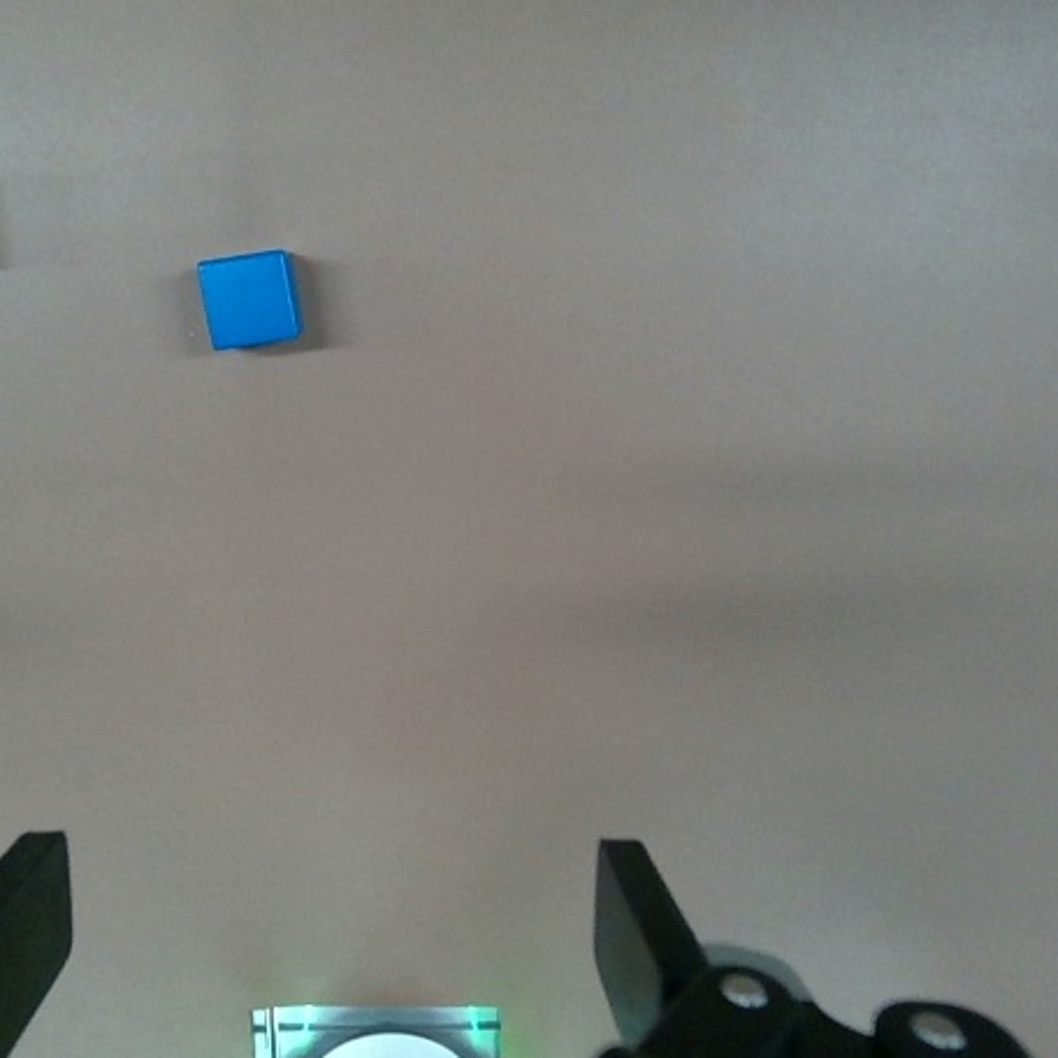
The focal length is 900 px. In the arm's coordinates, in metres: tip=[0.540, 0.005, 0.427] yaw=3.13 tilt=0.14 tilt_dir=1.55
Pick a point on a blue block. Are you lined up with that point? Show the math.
Blue block: pixel (249, 291)
Where the gripper would land: (379, 455)
Error right in the picture ≈ -0.070 m
Error up in the picture ≈ 0.103 m
Picture right, in the arm's axes = (cos(yaw), sin(yaw)) = (cos(3.13), sin(3.13)) = (-1.000, 0.012)
Picture up, in the arm's axes = (-sin(yaw), cos(yaw)) = (-0.012, -1.000)
Move = error right × picture right + error up × picture up = -0.070 × (-1.000, 0.012) + 0.103 × (-0.012, -1.000) = (0.069, -0.104) m
Target = tip + move = (0.540, 0.005) + (0.069, -0.104) = (0.609, -0.099) m
Distance to move = √(0.069² + (-0.104)²) = 0.125 m
Lined up (within 0.02 m)? 0.125 ≥ 0.02, so no
